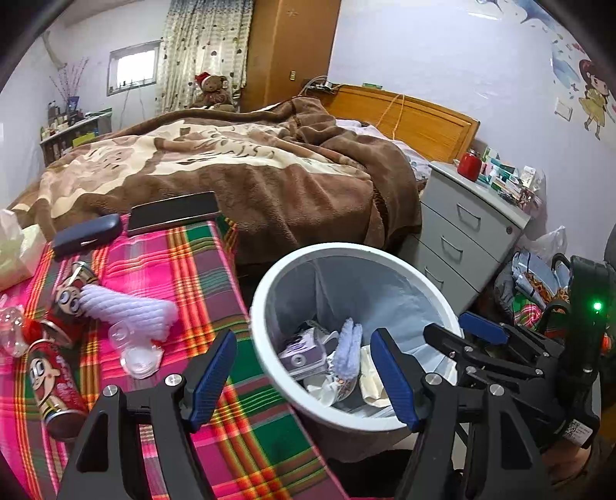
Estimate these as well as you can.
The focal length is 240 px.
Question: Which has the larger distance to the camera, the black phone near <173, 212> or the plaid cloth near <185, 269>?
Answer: the black phone

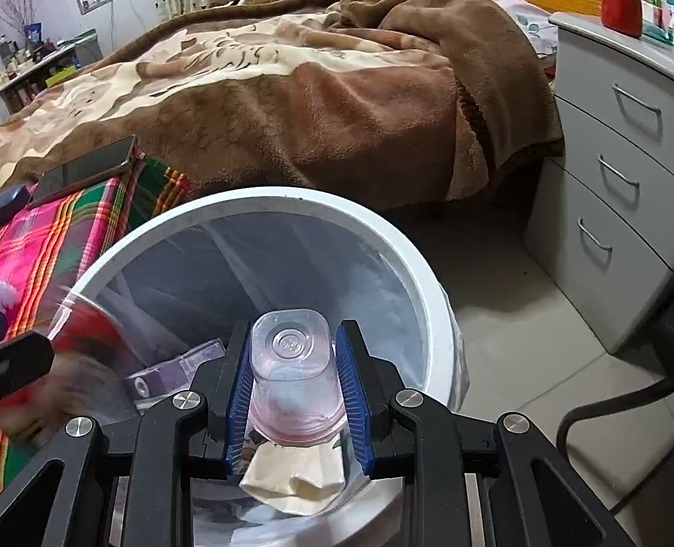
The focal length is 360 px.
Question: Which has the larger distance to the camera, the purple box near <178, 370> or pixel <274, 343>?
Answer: the purple box near <178, 370>

